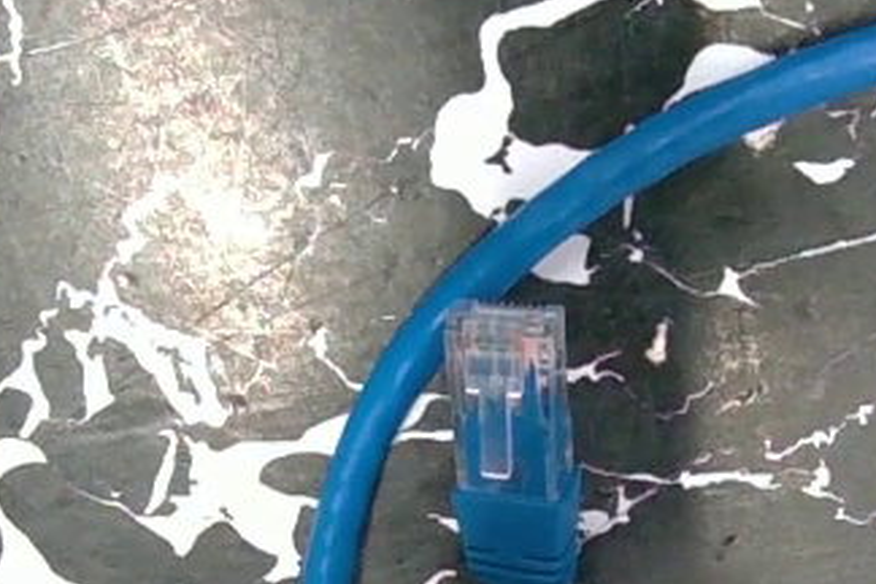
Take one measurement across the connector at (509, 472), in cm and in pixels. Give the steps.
Physical span ≈ 1.3 cm
Edges: (458, 476), (575, 469)
Span in pixels = sqrt((575 - 458)^2 + (476 - 469)^2) = 117 px
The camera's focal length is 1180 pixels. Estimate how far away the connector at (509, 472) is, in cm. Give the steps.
Depth = focal length * physical span / span in pixels = 1180 * 1.3 / 117 = 13.1 cm
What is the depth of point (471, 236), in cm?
13.2
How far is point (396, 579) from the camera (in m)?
0.151
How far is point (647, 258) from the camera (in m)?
0.133
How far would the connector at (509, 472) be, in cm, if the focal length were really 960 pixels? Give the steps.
Depth = focal length * physical span / span in pixels = 960 * 1.3 / 117 = 10.7 cm
